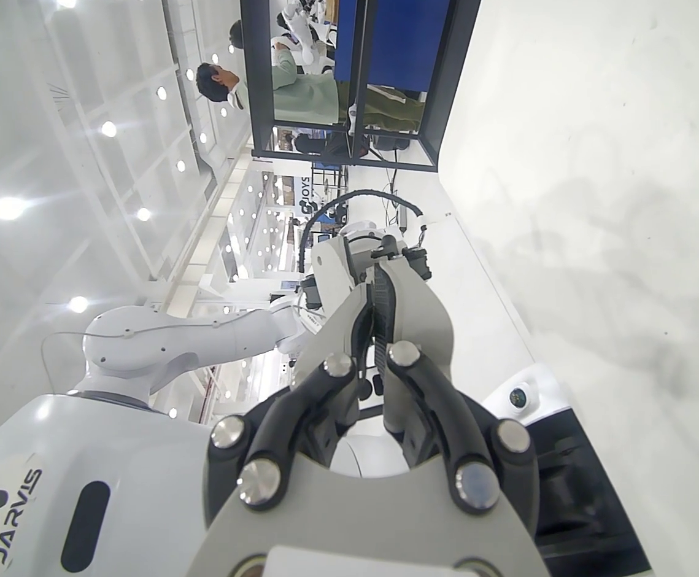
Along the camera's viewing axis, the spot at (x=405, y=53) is 129.0 cm out.
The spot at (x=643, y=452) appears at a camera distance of 15.6 cm.
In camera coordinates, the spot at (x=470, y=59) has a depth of 37.7 cm.
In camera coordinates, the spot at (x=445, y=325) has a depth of 10.2 cm.
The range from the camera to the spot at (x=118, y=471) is 26.4 cm.
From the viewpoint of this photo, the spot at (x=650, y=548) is 14.3 cm away.
